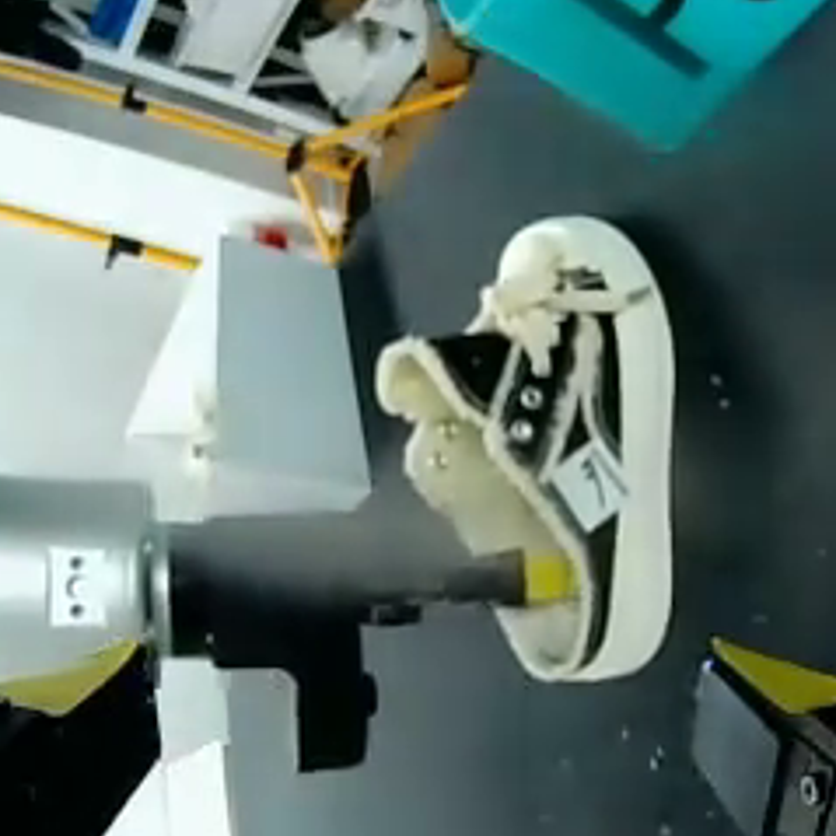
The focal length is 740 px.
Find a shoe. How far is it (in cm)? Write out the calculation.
Position in the image: (540, 411)
Endpoints: (497, 283), (639, 671)
Span in the image = sqrt((639 - 497)^2 + (671 - 283)^2) = 413 px
Real span: about 21.3 cm
Distance from the camera = focal length * real span / span in the image = 740 * 21.3 / 413 = 38.2 cm
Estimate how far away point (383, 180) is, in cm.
244.9
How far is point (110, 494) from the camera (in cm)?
27.8
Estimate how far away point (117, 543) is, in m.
0.261
